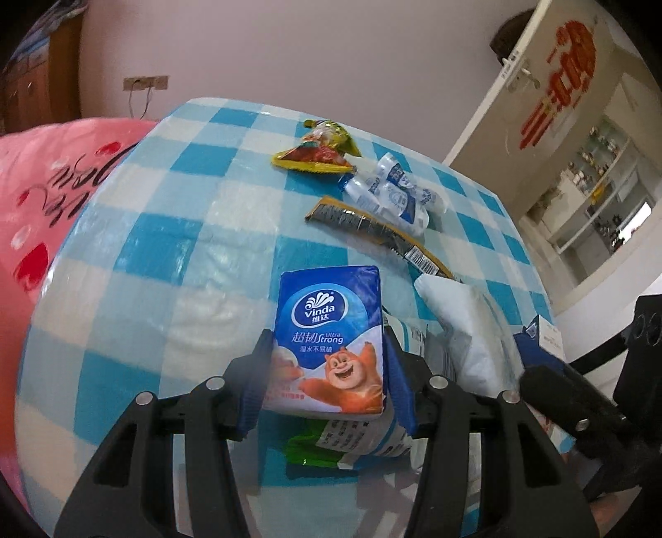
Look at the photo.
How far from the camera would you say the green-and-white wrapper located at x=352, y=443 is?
around 9.6 cm
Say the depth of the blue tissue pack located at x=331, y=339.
around 10.4 cm
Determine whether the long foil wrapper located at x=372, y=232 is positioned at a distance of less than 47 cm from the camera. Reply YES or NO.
YES
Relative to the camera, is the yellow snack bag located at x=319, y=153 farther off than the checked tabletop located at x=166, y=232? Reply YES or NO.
YES
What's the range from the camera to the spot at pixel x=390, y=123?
around 118.2 cm
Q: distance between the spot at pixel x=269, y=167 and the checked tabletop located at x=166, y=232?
around 12.0 cm
